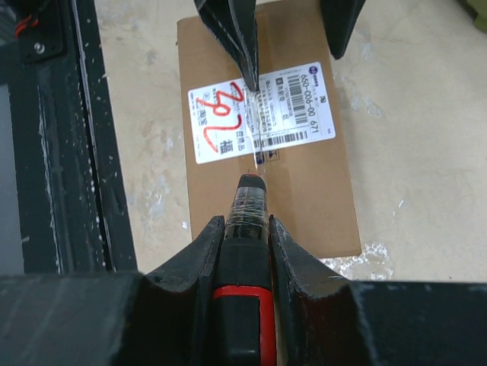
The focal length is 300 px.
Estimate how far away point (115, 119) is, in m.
0.409
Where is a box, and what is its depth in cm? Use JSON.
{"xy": [310, 196], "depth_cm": 26.0}
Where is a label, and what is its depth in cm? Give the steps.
Position in the image: (290, 114)
Endpoints: (192, 126), (327, 99)
Size in pixels = sqrt((327 - 192)^2 + (126 - 99)^2) = 138 px
Actual size ≈ 12.9 cm
Depth = focal length * actual size / size in pixels = 300 * 12.9 / 138 = 28.0 cm
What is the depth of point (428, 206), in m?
0.331
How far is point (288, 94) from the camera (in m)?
0.279
